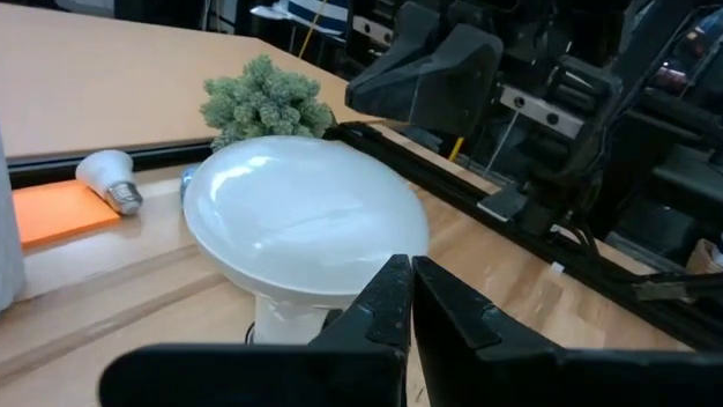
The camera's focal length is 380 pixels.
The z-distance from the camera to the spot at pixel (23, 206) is 0.319 meters.
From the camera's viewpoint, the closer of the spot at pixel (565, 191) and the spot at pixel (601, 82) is the spot at pixel (601, 82).
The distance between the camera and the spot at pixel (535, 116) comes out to 0.198 meters.
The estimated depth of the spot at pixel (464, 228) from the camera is 0.527 meters.
